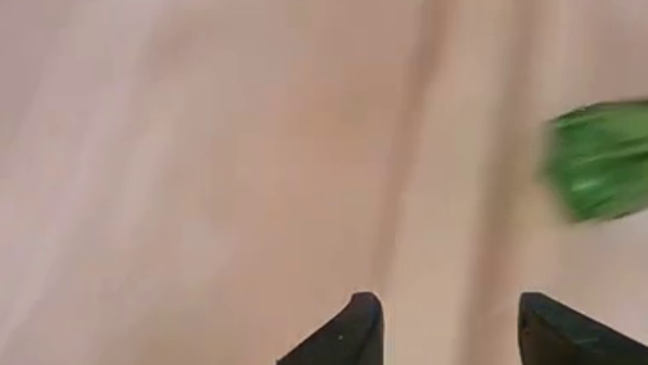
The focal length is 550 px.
the surface at column 185, row 67 depth estimate = 9.1 inches
the surface at column 426, row 148 observed depth = 10.0 inches
the surface at column 499, row 9 range from camera = 11.4 inches
the surface at column 119, row 343 vs the surface at column 579, row 87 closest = the surface at column 119, row 343
depth reading for the surface at column 387, row 187 = 9.6 inches
straight-line distance the surface at column 119, row 343 to the surface at column 426, row 148 = 5.9 inches
the surface at column 618, row 297 depth from viewpoint = 10.5 inches
